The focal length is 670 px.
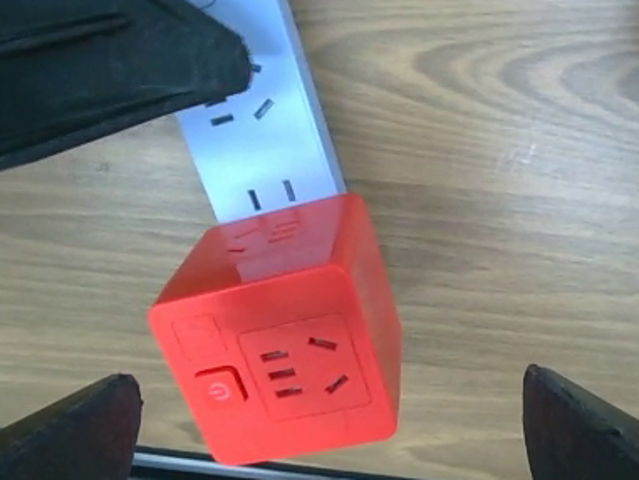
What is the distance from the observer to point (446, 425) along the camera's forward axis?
11.40 inches

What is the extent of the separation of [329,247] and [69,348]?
16.6 centimetres

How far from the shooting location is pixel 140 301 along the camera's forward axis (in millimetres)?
282

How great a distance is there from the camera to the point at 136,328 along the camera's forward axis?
28.7 cm

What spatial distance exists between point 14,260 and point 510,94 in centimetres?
20.8

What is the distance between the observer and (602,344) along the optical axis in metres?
0.266

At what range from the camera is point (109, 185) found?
0.865 ft

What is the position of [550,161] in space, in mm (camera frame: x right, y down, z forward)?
(84, -28, 241)

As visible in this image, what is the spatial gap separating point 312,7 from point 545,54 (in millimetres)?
81

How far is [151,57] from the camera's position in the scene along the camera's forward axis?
0.562ft

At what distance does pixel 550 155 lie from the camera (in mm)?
240

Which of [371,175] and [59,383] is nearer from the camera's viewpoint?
[371,175]

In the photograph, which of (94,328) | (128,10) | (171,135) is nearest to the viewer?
(128,10)

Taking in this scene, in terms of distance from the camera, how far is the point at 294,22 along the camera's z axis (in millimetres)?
226

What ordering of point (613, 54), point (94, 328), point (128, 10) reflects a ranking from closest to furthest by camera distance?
point (128, 10) < point (613, 54) < point (94, 328)

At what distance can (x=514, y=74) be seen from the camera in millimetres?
231

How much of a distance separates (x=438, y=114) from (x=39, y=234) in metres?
0.165

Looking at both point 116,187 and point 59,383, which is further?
point 59,383

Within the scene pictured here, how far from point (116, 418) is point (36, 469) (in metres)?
0.034

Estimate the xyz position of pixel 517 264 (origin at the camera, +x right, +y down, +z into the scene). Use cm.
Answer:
(7.8, 1.0, 25.7)

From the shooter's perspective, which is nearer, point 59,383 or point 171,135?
point 171,135

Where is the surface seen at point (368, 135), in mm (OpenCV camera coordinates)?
(18, -38, 245)

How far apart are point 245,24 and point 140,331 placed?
0.142 m
